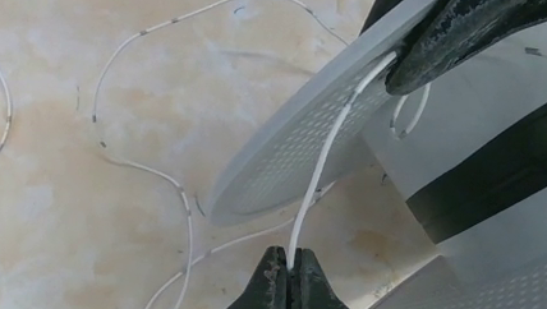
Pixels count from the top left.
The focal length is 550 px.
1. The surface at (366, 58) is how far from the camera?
4.4 inches
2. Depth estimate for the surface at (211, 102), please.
11.3 inches
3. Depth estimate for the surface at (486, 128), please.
5.9 inches
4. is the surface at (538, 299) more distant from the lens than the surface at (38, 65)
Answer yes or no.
no
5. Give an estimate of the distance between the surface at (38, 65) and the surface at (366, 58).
8.9 inches
